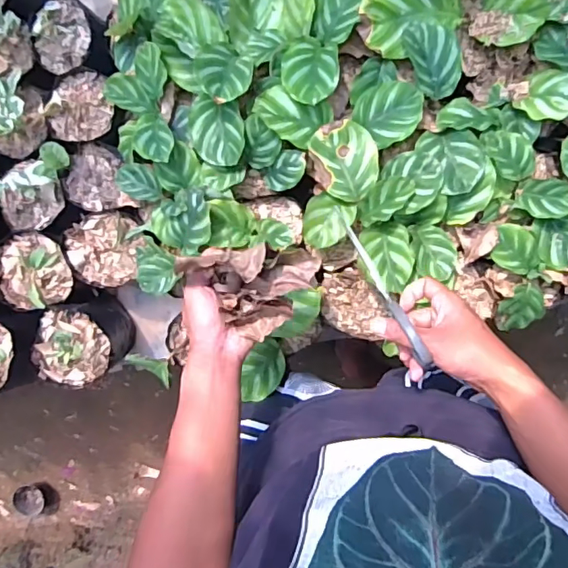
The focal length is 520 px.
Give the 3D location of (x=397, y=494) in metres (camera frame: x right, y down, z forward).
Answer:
(0.081, 0.150, 0.365)

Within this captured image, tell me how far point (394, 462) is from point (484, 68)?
1.896ft

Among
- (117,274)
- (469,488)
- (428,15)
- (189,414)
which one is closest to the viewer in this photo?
(469,488)

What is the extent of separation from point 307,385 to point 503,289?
0.30 meters

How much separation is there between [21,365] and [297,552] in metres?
0.63

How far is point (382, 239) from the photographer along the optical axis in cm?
71.4

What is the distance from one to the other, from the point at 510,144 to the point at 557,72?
10.2 cm

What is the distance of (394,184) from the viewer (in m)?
0.70

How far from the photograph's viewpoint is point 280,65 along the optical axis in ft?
2.26

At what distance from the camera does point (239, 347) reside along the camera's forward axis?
536 millimetres

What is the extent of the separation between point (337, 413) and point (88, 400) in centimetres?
118.6

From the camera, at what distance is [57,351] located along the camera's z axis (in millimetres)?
805

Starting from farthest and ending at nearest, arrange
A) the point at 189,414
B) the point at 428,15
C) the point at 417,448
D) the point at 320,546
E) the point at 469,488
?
1. the point at 428,15
2. the point at 189,414
3. the point at 417,448
4. the point at 469,488
5. the point at 320,546

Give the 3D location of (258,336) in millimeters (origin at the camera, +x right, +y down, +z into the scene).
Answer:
(-26, 56, 541)

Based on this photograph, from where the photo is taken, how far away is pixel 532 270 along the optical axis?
2.323ft

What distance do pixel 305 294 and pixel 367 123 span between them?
0.25 m

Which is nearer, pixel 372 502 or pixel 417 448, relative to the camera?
pixel 372 502

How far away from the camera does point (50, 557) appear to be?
4.731 ft

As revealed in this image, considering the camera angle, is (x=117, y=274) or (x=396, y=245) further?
(x=117, y=274)

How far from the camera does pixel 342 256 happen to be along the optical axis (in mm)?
754

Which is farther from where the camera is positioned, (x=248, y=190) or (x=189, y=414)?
(x=248, y=190)

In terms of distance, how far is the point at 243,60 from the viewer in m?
0.70

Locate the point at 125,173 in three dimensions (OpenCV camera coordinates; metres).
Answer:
(-0.227, -0.157, 0.742)
